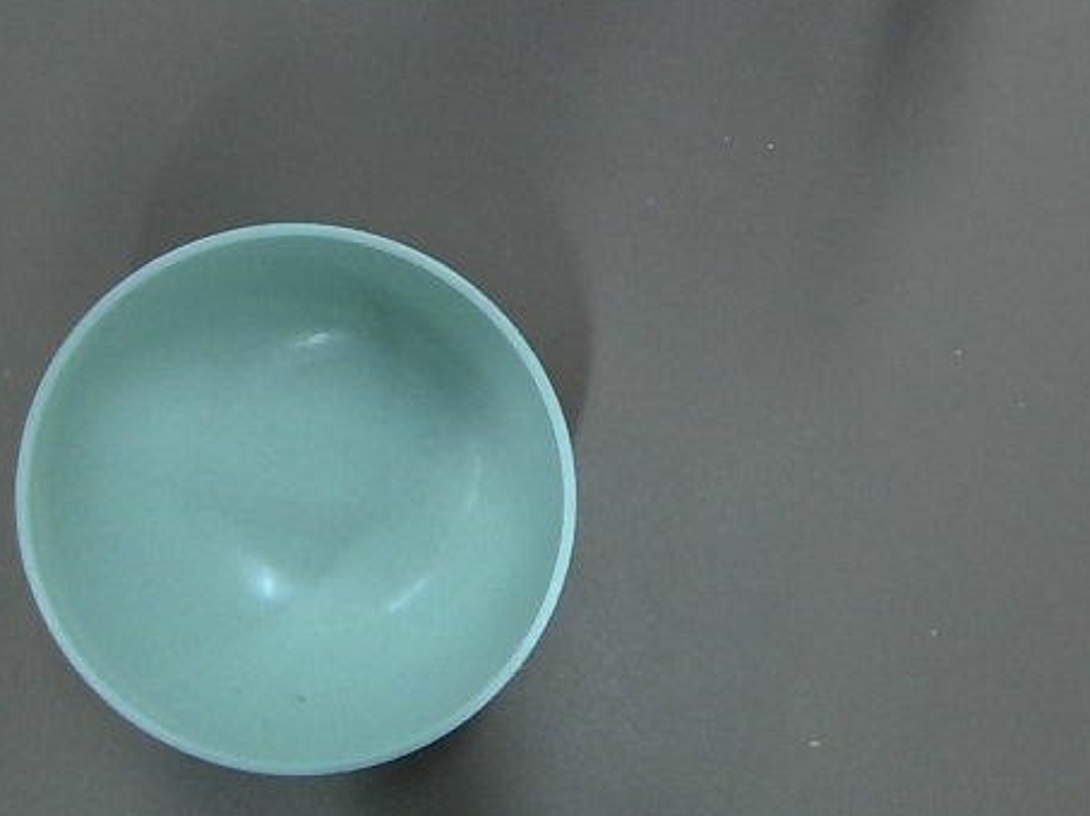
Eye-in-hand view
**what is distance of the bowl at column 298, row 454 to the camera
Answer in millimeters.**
315 millimeters.

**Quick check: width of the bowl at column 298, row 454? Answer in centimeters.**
13.4 centimeters.

